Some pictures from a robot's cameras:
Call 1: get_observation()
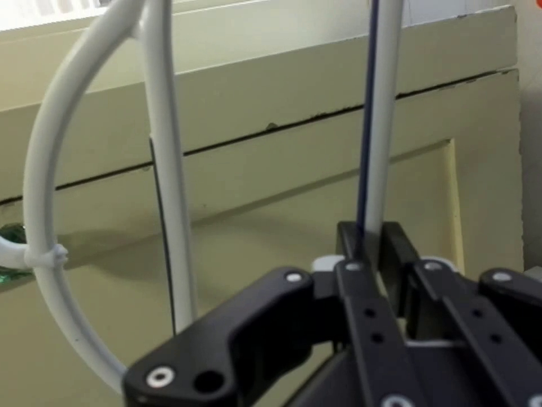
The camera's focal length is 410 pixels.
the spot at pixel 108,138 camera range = 24.2 centimeters
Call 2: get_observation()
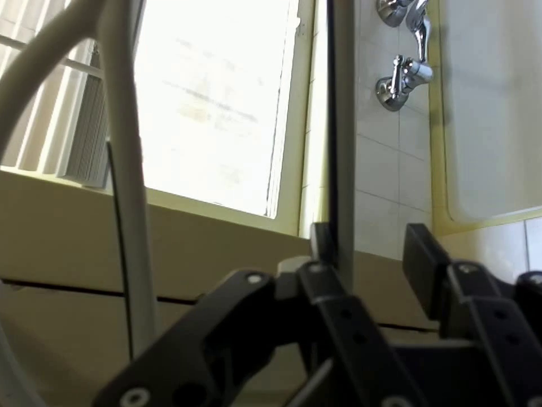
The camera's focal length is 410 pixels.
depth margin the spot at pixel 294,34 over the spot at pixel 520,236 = 16.1 centimeters
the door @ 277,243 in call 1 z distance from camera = 29.3 centimeters
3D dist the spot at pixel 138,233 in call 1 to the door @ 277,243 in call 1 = 9.3 centimeters
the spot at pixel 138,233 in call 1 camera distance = 25.7 centimeters
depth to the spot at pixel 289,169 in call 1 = 28.2 centimeters
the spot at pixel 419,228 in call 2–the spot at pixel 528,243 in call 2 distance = 59.0 centimeters
